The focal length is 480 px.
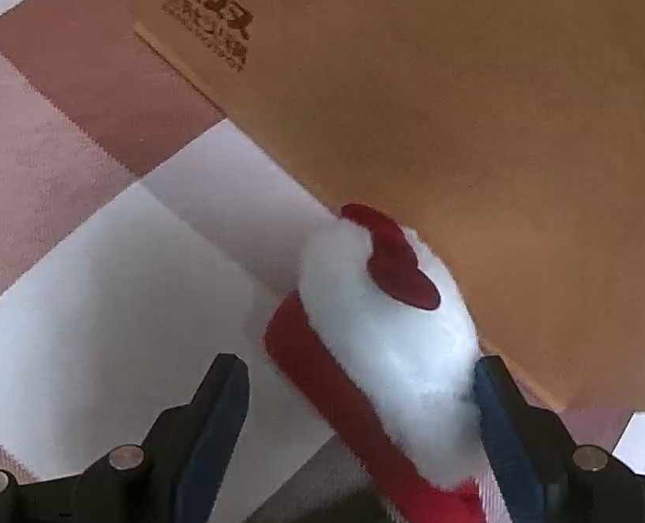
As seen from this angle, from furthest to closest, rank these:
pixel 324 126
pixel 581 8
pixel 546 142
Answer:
1. pixel 324 126
2. pixel 546 142
3. pixel 581 8

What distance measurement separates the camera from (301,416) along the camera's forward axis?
14.9cm

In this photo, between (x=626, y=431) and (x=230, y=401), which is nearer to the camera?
(x=230, y=401)

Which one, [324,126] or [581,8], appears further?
[324,126]

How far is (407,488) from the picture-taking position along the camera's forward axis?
10.7cm

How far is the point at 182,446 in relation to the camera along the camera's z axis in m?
0.08

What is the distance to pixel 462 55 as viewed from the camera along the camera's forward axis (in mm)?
85

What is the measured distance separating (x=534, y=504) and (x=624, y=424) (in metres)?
0.14

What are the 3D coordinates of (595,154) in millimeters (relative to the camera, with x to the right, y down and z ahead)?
(52, -20, 80)

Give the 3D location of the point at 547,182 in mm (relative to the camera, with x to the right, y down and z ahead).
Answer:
(47, -16, 93)

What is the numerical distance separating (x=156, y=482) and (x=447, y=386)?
65mm

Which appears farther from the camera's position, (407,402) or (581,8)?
(407,402)

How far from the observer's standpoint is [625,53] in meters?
0.06

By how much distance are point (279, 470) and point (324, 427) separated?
0.02 metres

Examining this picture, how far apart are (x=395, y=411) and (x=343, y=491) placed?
0.06m

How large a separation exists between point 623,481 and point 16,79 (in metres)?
0.22

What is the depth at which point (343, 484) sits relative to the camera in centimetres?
14.6

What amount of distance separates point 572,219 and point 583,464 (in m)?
0.05

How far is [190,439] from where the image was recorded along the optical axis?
0.08m

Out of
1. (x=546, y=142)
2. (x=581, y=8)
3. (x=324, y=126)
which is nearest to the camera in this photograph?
(x=581, y=8)

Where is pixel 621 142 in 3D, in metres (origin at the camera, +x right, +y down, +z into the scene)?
(0.054, -0.021, 0.073)

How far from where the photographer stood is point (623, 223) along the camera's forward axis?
86 mm

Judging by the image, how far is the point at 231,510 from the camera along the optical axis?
0.445 feet
